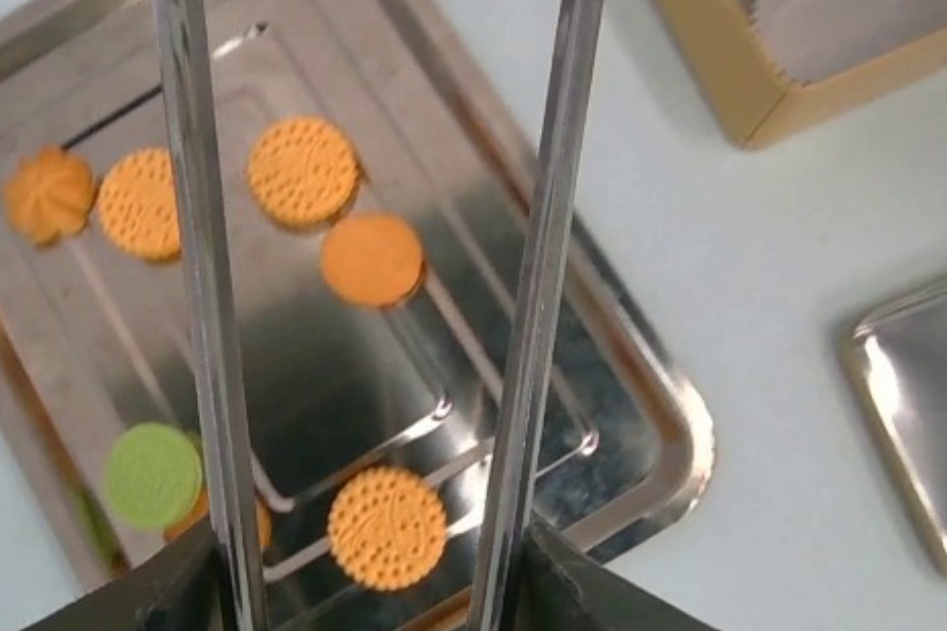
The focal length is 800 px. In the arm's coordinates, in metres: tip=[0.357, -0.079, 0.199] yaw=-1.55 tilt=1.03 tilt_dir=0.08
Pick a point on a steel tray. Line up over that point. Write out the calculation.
Steel tray: at (679, 446)
Where the gripper would land: (422, 525)
Error right in the image ~ 0.105 m
Error up in the image ~ 0.030 m
Image right, in the arm's axes = (cos(yaw), sin(yaw)) = (cos(-1.55), sin(-1.55)) = (0.021, -1.000)
Image up, in the arm's axes = (-sin(yaw), cos(yaw)) = (1.000, 0.021)
Move = error right * image right + error up * image up = 0.105 * (0.021, -1.000) + 0.030 * (1.000, 0.021) = (0.032, -0.104) m
New position = tip + move = (0.357, -0.079) + (0.032, -0.104) = (0.389, -0.183) m
Distance to move = sqrt(0.032**2 + (-0.104)**2) = 0.109 m
Lined up before moving (within 0.02 m)? 0.109 >= 0.02, so no
